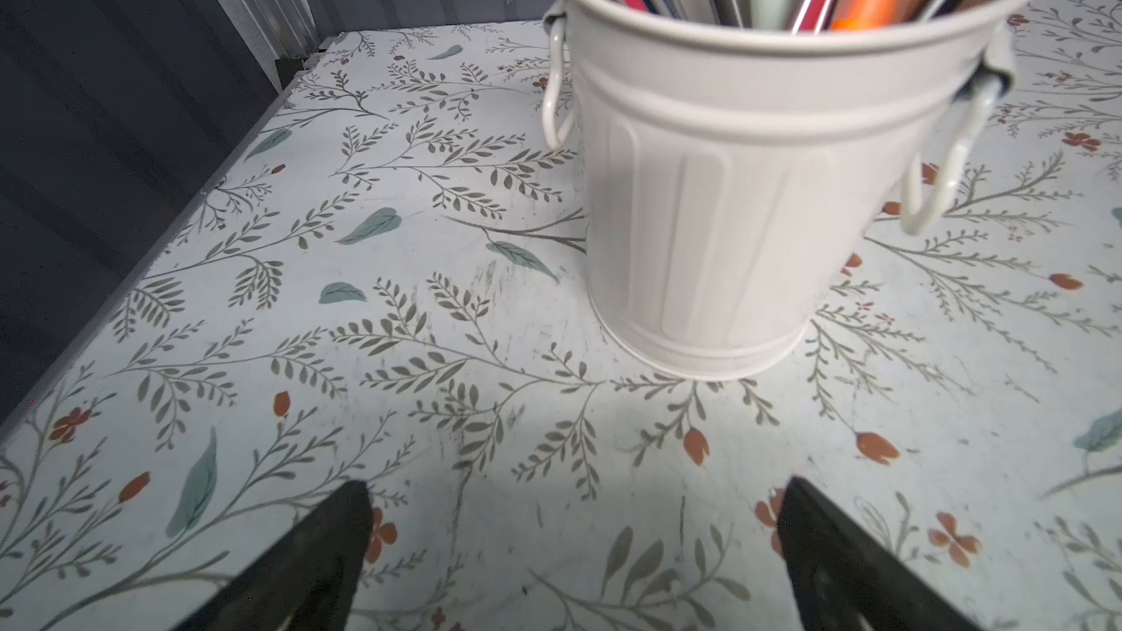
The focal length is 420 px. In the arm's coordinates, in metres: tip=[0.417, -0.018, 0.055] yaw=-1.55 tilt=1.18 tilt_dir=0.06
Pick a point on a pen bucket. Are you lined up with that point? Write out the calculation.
Pen bucket: at (752, 138)
Going straight down, the gripper lands at: (585, 535)
Offset right in the picture: about 0.039 m
Offset up in the picture: about 0.043 m
Picture right, in the arm's axes = (cos(yaw), sin(yaw)) = (cos(-1.55), sin(-1.55)) = (0.021, -1.000)
Picture up, in the arm's axes = (-sin(yaw), cos(yaw)) = (1.000, 0.021)
Move = offset right * picture right + offset up * picture up = 0.039 * (0.021, -1.000) + 0.043 * (1.000, 0.021) = (0.044, -0.038) m
Goal = tip + move = (0.417, -0.018) + (0.044, -0.038) = (0.461, -0.056) m
Distance to move = sqrt(0.044^2 + (-0.038)^2) = 0.058 m
Lined up (within 0.02 m)? 0.058 >= 0.02, so no
